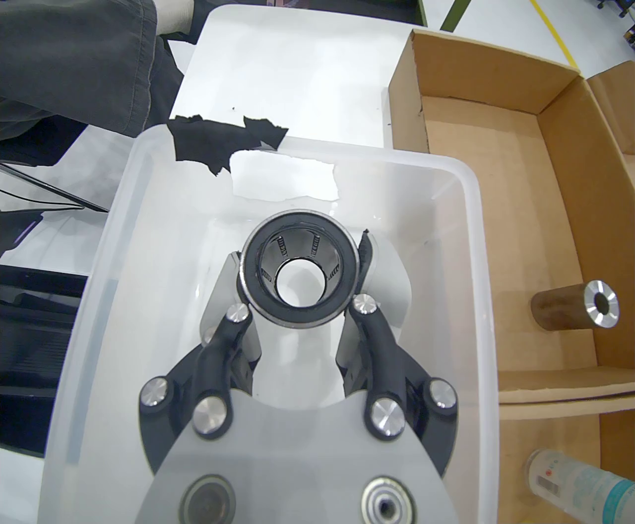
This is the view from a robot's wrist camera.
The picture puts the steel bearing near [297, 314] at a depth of 9.7 centimeters.
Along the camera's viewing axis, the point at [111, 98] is 32.5 centimeters out.
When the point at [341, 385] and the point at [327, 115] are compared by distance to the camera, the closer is the point at [341, 385].
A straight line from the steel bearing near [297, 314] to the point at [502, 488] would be 24.4 centimeters long.
